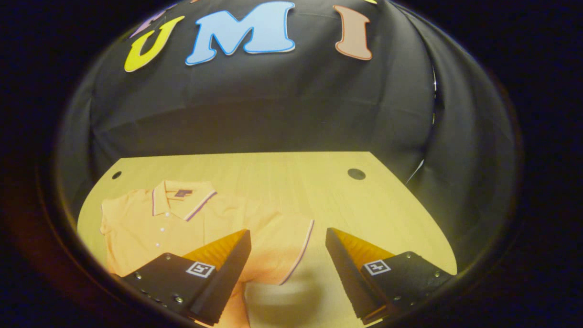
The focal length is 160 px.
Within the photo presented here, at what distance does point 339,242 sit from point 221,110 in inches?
18.40

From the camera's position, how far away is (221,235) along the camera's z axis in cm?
20.6

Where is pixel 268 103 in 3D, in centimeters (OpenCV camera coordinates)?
(-6.7, -20.3, 41.7)

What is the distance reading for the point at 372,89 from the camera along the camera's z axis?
0.42m

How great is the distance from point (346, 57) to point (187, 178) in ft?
2.07

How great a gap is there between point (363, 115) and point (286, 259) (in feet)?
1.74

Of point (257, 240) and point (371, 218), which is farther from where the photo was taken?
point (371, 218)

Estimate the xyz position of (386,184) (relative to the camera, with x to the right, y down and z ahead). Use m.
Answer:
(0.264, 0.062, 0.359)

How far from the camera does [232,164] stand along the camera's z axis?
415mm

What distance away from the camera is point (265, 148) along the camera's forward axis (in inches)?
19.47

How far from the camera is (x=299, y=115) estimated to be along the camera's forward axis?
45.1 centimetres

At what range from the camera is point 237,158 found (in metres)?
0.44

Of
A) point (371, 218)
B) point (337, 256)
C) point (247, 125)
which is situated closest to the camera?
point (337, 256)

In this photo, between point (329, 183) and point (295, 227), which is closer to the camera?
point (295, 227)

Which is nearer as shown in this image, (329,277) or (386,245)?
(329,277)

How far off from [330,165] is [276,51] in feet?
1.39

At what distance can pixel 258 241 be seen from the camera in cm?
21.5

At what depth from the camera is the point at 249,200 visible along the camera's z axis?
0.30 m

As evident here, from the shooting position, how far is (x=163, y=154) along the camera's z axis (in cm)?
43.3

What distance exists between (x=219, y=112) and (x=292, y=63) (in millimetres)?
275

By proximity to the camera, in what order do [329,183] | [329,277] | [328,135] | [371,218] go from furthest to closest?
[328,135] → [329,183] → [371,218] → [329,277]

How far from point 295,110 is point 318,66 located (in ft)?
0.60

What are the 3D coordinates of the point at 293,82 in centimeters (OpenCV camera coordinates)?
(0.7, -27.1, 39.2)
